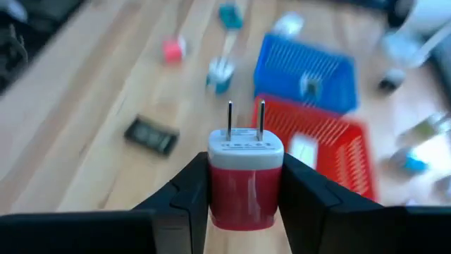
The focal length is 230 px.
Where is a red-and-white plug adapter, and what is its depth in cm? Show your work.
Position in the image: (244, 149)
Edge pixels: (209, 166), (282, 165)
Span in pixels = √((282 - 209)² + (166 - 165)²) = 73 px
Physical span ≈ 2.8 cm
Distance from the camera = focal length × physical span / span in pixels = 230 × 2.8 / 73 = 8.8 cm
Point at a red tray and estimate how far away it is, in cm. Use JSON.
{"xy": [343, 164], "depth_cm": 31.6}
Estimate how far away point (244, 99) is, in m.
0.373
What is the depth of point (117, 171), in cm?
28.2
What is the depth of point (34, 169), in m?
0.268
